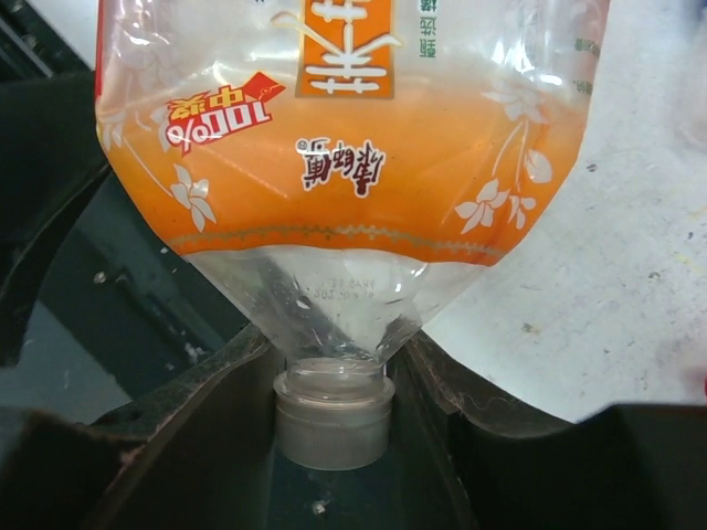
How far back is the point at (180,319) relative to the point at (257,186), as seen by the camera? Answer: Around 26.7 cm deeper.
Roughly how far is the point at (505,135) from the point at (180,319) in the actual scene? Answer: That's roughly 31.5 cm.
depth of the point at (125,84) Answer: Its depth is about 9.0 cm.
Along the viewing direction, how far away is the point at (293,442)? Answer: 9.8 cm from the camera.
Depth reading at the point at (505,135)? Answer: Approximately 8.8 cm.
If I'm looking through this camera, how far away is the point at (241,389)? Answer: Around 8.8 cm.
